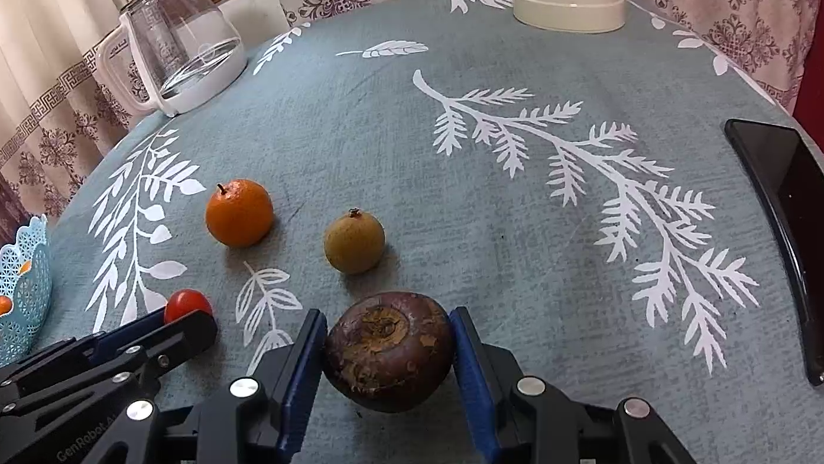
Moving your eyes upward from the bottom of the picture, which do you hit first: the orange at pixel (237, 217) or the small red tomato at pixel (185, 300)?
the small red tomato
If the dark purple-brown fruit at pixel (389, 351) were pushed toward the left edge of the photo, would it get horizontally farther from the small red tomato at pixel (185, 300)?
no
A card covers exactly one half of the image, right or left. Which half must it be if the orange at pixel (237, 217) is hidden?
left
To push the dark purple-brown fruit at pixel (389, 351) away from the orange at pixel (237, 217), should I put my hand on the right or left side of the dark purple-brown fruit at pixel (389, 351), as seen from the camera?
left
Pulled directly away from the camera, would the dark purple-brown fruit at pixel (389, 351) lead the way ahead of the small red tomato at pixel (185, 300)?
no
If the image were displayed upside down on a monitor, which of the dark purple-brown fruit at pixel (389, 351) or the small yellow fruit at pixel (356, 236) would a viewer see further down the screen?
the small yellow fruit
